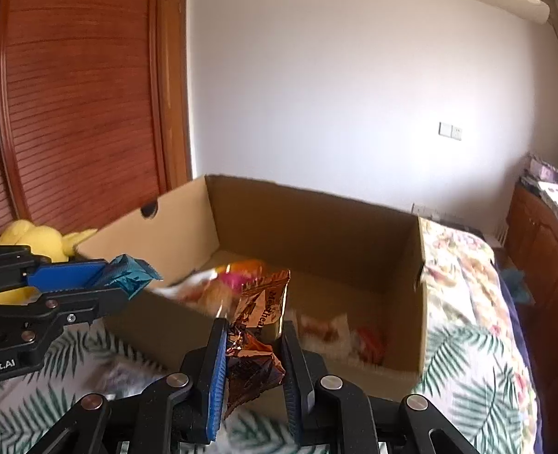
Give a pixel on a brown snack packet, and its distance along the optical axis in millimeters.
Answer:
(255, 343), 104 millimeters

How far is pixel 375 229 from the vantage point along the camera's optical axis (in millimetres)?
339

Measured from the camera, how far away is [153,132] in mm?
1121

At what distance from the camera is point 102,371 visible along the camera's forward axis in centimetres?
23.0

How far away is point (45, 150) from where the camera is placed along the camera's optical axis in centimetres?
64.4

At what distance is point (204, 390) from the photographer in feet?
0.23

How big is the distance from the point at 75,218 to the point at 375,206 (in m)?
0.95

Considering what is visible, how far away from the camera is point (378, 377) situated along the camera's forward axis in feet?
0.43

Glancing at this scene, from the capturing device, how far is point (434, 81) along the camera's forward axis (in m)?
1.46

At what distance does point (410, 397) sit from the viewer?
0.07 m

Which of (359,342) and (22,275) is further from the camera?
(359,342)

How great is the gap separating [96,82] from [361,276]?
1.03m

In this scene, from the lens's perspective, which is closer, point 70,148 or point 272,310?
point 272,310

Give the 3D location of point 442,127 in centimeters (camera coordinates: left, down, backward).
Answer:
(-108.2, -67.2, -156.8)

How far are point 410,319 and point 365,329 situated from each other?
0.316 ft

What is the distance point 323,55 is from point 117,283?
6.354ft

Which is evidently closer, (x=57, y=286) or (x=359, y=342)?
(x=57, y=286)

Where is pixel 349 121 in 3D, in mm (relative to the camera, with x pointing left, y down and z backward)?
(-477, -713, -1782)
